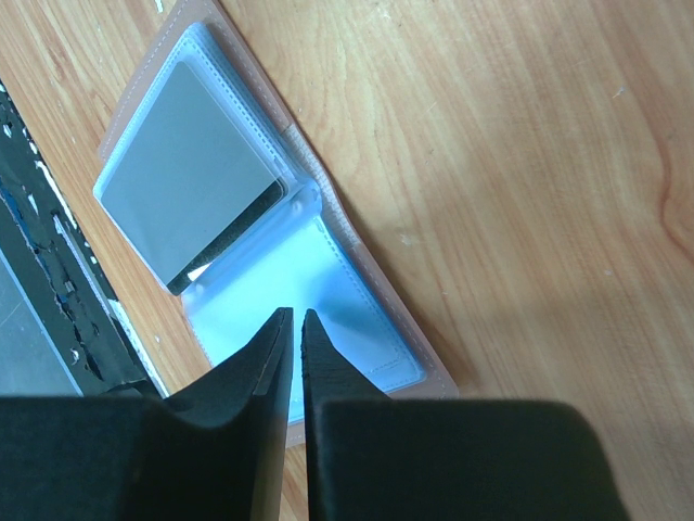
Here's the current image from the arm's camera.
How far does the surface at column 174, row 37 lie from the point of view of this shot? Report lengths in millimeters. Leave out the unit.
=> 156
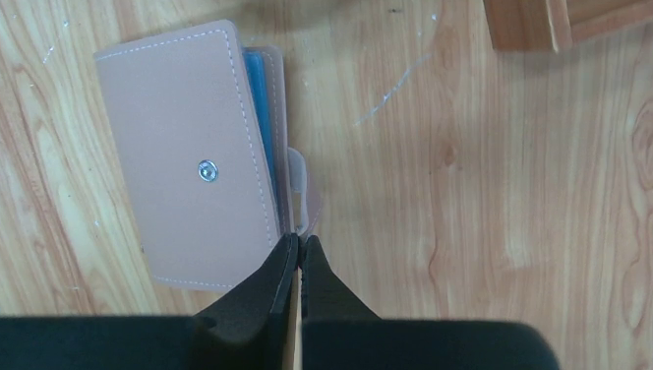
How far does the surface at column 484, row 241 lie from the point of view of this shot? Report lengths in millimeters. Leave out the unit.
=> 220
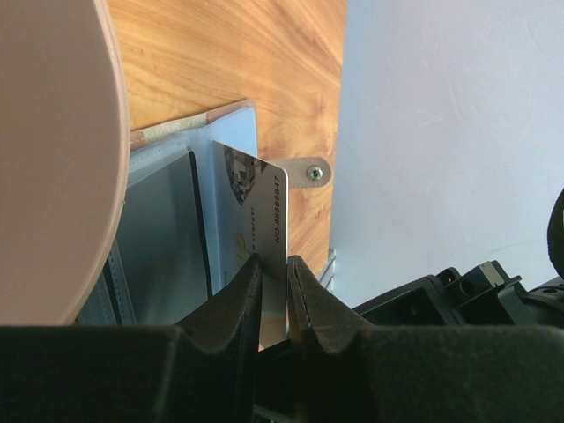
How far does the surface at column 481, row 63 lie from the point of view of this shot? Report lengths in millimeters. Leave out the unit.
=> 479
